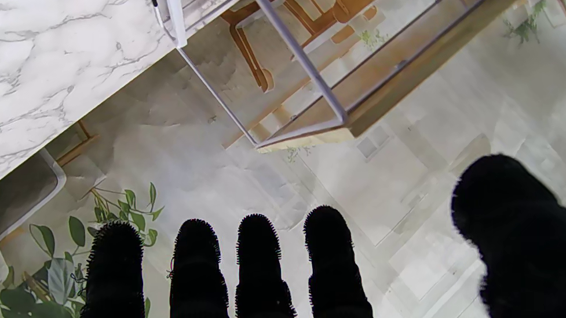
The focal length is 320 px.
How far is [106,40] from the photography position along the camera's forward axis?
306 millimetres

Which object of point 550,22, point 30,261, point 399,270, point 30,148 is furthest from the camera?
point 550,22

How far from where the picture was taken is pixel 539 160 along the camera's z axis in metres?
0.814

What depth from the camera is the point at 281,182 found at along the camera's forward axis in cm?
64.8

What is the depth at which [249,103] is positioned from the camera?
0.655m

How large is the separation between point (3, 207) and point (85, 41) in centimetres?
48.6

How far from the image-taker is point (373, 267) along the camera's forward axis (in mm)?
673

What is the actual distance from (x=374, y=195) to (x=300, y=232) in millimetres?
185

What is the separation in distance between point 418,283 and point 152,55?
2.250ft

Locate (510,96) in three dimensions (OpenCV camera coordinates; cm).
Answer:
(58.2, -16.0, 83.1)

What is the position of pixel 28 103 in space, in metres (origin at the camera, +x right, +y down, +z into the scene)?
(-0.249, -0.054, 0.302)

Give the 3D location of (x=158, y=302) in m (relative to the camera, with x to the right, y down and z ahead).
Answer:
(-0.239, 0.277, 0.590)

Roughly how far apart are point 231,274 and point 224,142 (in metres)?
0.264

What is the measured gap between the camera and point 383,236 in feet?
2.243

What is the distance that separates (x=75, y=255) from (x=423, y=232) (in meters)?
0.719

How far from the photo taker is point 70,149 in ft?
1.934

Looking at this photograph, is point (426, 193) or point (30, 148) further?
point (426, 193)

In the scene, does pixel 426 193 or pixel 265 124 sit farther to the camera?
pixel 426 193

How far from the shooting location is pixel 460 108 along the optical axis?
790 millimetres

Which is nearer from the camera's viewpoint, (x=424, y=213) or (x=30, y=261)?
(x=30, y=261)

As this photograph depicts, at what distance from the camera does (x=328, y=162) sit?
680 mm

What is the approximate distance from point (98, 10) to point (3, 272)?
580mm

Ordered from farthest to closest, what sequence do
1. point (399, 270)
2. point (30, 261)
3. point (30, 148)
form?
point (399, 270)
point (30, 261)
point (30, 148)
